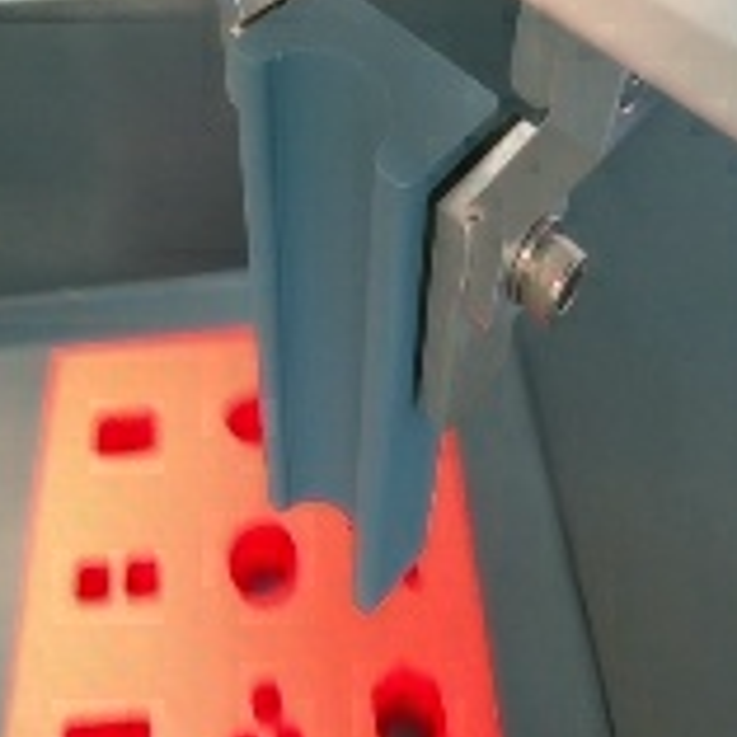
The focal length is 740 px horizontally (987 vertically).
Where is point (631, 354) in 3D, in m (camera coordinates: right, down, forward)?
(0.155, -0.006, 0.440)

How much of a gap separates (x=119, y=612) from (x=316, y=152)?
11.01 inches

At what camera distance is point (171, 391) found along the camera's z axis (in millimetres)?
422

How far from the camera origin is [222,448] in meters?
0.404

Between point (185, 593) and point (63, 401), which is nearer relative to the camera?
point (185, 593)

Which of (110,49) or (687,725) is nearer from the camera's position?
(687,725)

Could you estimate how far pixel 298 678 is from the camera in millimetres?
344

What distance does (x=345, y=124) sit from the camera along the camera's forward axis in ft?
0.412

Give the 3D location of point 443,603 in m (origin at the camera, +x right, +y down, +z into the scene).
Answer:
(0.038, 0.089, 0.365)

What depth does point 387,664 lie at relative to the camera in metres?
0.349

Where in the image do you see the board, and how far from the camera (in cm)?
(199, 683), 34.1 cm

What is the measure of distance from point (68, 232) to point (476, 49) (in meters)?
0.288

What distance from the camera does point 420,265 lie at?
0.392ft

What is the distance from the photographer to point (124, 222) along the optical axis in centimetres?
50.4

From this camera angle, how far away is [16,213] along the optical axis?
1.596ft

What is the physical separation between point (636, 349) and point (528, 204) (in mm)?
354

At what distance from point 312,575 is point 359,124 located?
10.65 inches

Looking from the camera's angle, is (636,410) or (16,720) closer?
(16,720)
